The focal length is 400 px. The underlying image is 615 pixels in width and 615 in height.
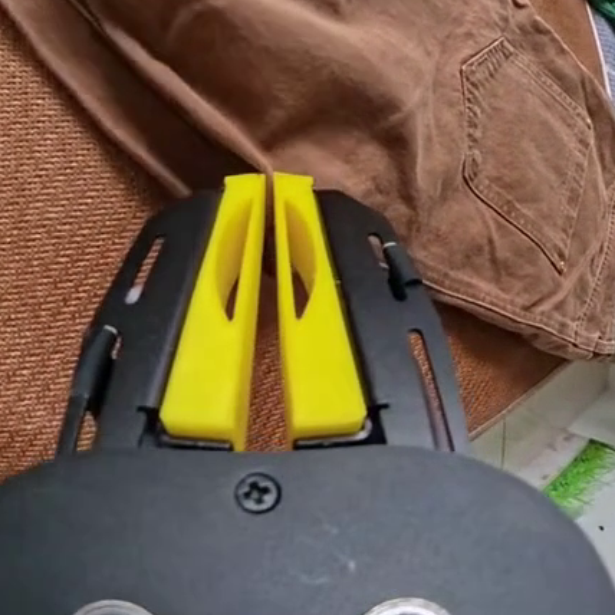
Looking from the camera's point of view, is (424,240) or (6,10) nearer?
(6,10)

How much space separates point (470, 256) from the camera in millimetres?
289

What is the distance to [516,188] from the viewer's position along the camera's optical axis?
0.305 m

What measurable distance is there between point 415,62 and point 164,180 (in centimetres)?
19.1

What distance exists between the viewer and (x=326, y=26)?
0.630 ft

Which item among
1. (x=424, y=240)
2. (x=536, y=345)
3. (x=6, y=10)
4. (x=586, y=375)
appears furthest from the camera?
(x=586, y=375)

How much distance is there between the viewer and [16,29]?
0.140 metres

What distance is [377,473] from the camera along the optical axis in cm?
5.8

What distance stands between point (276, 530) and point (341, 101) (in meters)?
0.214

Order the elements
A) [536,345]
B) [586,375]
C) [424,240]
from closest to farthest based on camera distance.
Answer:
1. [424,240]
2. [536,345]
3. [586,375]

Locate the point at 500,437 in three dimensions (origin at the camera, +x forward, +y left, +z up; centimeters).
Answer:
(133.4, -66.1, -48.4)

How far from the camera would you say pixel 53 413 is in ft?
0.605

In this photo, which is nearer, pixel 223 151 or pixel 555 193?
pixel 223 151

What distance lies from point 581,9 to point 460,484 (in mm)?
638

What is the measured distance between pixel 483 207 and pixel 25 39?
324 mm

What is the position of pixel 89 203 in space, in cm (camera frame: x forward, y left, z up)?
(17.9, 10.9, 4.7)

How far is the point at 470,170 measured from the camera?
0.279 meters

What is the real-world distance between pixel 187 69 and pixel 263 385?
178mm

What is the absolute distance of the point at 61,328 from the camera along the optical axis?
182 millimetres

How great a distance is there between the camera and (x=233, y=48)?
0.562ft

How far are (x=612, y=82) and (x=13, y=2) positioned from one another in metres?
0.713

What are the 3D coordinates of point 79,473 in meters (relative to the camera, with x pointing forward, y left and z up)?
(0.054, 0.033, -0.027)

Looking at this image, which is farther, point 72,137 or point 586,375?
point 586,375
